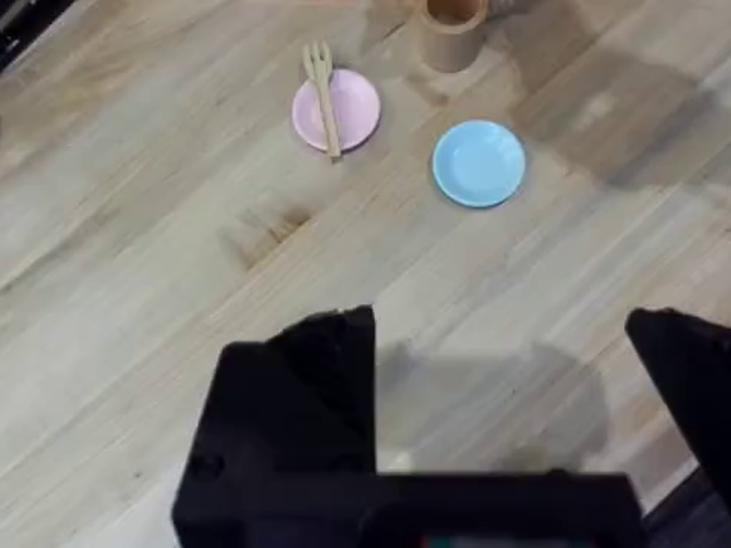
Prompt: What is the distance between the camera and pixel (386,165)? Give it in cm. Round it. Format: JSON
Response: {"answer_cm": 49}

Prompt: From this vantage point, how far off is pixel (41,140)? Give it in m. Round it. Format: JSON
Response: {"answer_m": 0.53}

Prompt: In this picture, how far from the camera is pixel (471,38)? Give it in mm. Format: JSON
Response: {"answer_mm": 468}

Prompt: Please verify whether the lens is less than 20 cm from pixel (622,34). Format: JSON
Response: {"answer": false}

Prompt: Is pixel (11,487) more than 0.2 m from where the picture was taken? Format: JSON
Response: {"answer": true}

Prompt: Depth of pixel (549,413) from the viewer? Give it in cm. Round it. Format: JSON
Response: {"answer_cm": 44}

